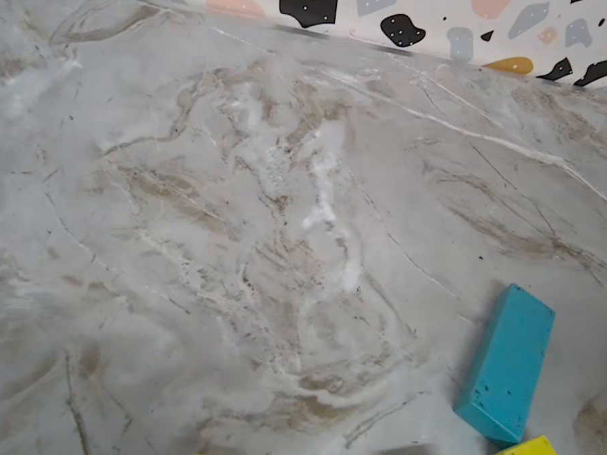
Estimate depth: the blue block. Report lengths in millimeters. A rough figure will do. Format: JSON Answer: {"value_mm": 226}
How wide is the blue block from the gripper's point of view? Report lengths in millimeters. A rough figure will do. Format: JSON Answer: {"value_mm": 35}
